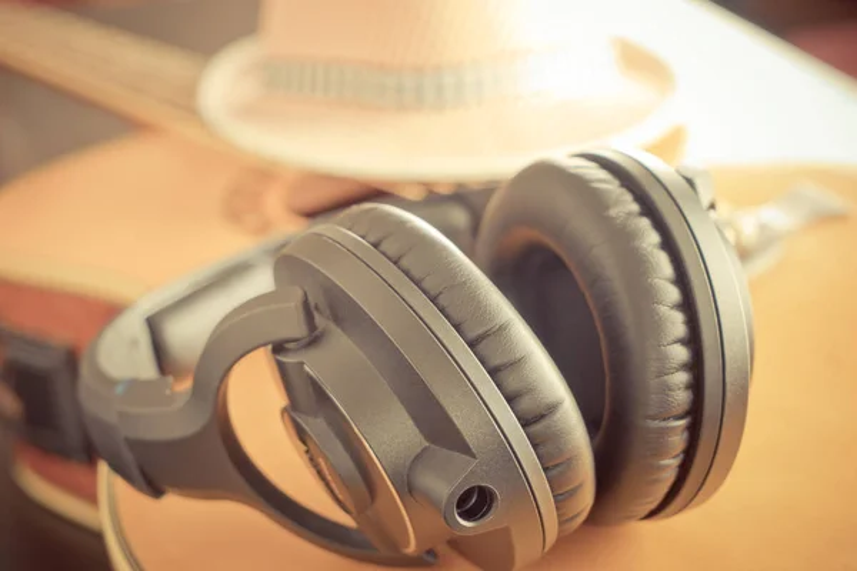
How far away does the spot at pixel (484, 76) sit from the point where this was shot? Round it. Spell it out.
Fifty-six centimetres

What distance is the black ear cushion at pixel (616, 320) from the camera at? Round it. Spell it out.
Thirty-seven centimetres

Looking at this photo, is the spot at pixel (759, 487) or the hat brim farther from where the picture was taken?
The hat brim

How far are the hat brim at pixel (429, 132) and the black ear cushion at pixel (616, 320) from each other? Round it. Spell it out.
Twenty-two centimetres

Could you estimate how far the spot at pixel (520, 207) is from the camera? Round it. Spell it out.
Forty centimetres

